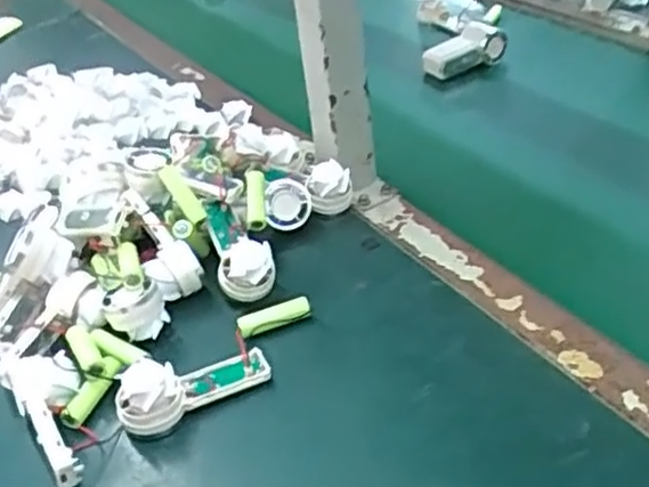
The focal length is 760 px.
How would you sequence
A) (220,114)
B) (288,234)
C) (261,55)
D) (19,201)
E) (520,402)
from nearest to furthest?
(520,402), (288,234), (19,201), (220,114), (261,55)

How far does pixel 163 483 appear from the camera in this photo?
46.1 centimetres

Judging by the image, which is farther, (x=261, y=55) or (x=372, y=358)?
(x=261, y=55)

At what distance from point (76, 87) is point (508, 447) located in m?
0.668

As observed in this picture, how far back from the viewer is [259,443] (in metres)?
0.482

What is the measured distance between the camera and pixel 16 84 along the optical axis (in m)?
0.888

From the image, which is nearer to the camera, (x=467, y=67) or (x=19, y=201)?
(x=19, y=201)

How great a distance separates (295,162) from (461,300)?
0.775 feet

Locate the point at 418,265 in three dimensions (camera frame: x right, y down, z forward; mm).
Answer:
(73, 17, 594)

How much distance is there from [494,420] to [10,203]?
49.6 centimetres

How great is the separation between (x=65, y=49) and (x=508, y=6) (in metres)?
0.670

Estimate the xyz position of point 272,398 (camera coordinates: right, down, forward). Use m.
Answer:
(-0.034, 0.102, 0.502)

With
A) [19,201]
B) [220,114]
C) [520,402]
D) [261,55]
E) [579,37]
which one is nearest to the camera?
[520,402]

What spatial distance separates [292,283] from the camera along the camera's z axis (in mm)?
597

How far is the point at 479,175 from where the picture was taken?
783mm

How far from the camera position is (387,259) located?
1.982 ft

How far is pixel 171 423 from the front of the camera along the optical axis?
1.583 feet

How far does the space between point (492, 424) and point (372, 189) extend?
27.6 centimetres

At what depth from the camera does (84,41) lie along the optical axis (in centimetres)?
117.8

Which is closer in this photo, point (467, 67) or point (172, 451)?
point (172, 451)

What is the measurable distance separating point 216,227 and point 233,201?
0.025 m

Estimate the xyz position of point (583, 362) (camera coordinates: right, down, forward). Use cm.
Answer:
(16.6, 7.6, 48.1)

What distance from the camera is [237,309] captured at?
0.570m
